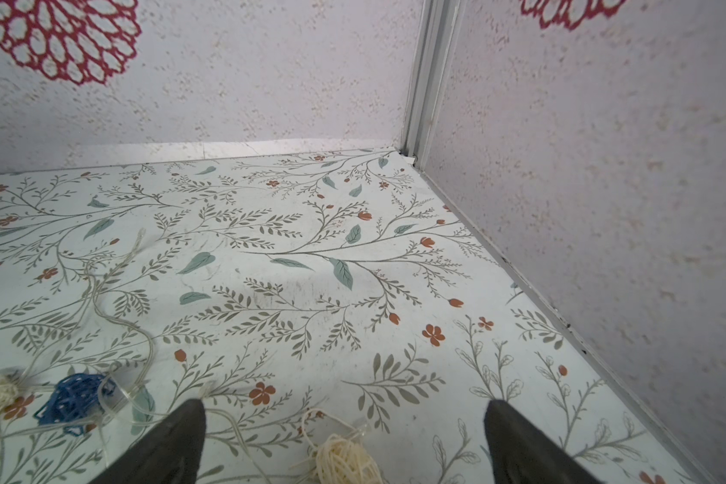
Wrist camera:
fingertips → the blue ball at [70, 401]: 161 millimeters
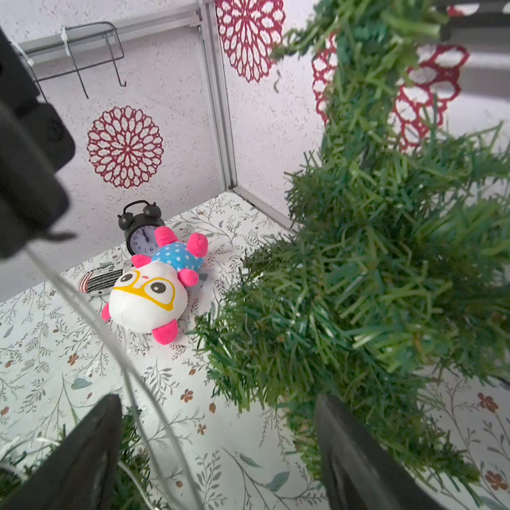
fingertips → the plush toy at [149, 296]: 352 millimeters
